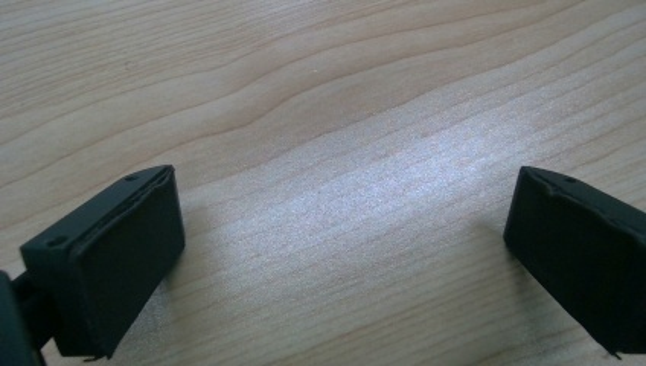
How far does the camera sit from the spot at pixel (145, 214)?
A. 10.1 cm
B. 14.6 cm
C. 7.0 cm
C.
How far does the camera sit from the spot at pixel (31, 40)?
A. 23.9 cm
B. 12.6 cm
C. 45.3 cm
B.
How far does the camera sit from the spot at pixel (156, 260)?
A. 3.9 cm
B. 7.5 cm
B.
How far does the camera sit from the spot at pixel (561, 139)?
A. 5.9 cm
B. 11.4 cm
B.
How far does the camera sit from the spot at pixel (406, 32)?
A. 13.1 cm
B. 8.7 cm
A.
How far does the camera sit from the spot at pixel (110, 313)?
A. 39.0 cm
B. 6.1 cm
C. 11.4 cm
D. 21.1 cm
B.
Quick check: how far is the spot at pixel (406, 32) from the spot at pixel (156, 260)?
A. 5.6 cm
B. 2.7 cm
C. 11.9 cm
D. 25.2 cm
C.
